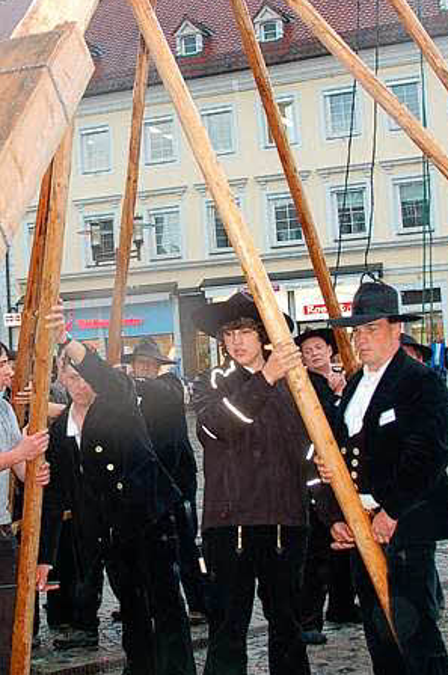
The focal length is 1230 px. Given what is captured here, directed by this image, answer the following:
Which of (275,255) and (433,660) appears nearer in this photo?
(433,660)

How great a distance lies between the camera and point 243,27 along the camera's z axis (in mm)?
6792

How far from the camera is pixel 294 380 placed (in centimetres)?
500

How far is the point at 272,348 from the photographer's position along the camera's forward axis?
17.2 ft

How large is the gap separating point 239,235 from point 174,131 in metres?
36.1

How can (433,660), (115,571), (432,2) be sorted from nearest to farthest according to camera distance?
(433,660) → (115,571) → (432,2)

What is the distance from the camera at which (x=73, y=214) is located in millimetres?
41887

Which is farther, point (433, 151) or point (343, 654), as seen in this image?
point (343, 654)

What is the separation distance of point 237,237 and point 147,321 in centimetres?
3633

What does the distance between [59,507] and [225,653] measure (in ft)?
9.52

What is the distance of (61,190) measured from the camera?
5802mm

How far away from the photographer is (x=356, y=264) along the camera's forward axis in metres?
38.0

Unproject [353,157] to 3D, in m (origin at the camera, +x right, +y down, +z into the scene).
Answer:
(4.00, -5.59, 38.19)

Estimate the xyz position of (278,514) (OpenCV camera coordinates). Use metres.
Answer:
(0.22, 0.73, 5.20)

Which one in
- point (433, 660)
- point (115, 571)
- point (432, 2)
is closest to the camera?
point (433, 660)

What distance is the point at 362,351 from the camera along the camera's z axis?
5.37 metres

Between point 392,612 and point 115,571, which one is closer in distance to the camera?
point 392,612

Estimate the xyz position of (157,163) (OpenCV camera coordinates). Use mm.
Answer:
(-2203, -5790, 40598)

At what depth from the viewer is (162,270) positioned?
4093 cm

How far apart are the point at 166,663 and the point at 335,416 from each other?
72.0 inches

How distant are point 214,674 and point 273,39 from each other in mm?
37052

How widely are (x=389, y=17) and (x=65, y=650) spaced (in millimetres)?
31967

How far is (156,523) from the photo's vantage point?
20.2 ft
